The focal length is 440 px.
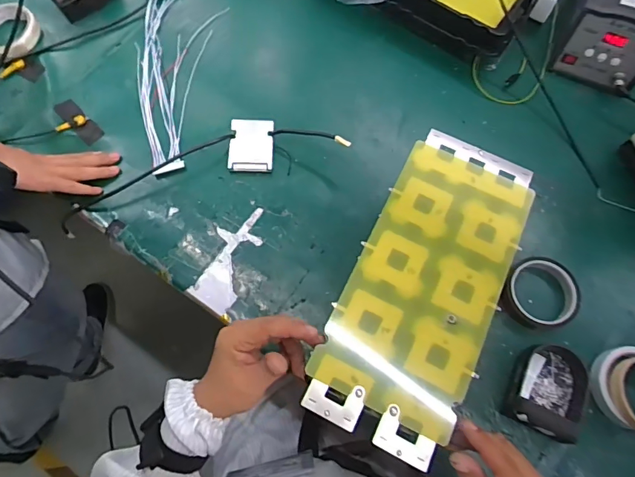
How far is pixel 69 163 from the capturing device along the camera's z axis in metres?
0.579

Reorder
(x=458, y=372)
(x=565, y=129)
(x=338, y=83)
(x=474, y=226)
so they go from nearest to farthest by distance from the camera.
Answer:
1. (x=458, y=372)
2. (x=474, y=226)
3. (x=565, y=129)
4. (x=338, y=83)

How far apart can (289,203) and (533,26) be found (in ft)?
1.683

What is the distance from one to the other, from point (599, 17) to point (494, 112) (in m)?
0.177

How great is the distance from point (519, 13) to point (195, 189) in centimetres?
51.9

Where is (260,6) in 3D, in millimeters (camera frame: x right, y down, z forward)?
(-107, -432, 828)

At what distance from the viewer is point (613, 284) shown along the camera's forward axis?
650 millimetres

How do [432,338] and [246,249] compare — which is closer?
[432,338]

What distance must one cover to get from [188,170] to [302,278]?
0.218m

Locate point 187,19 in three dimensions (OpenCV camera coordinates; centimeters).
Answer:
(-20.4, -34.4, 69.7)

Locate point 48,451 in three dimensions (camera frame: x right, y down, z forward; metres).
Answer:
(-0.653, 0.516, 1.076)

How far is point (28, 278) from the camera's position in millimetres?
670

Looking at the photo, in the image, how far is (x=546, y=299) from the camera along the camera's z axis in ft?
1.894

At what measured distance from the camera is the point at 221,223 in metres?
0.589

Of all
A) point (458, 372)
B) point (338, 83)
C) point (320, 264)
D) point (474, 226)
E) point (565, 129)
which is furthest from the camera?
point (338, 83)

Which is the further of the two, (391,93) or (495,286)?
(391,93)

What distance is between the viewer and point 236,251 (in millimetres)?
579

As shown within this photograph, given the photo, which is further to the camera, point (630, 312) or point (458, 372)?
point (630, 312)

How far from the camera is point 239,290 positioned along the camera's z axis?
22.13 inches

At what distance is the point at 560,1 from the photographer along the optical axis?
73.9cm

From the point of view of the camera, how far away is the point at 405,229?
0.450m

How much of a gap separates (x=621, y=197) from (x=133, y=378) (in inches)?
42.79

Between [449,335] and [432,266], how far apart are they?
68 mm
